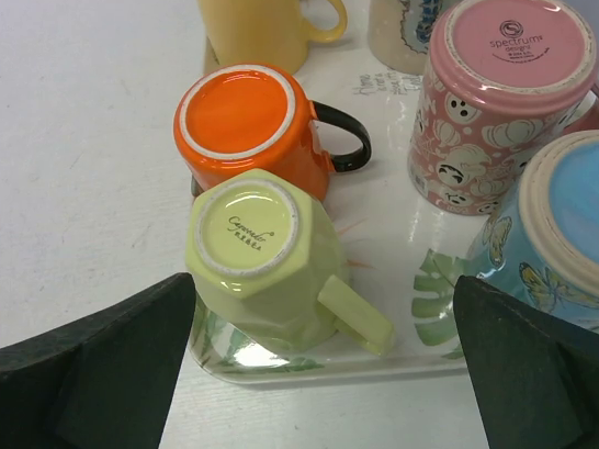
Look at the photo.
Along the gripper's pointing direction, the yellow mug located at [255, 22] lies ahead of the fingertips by 24.4 cm.
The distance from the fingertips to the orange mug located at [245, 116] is 14.2 cm.
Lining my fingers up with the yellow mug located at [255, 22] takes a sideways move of 5.5 cm left.
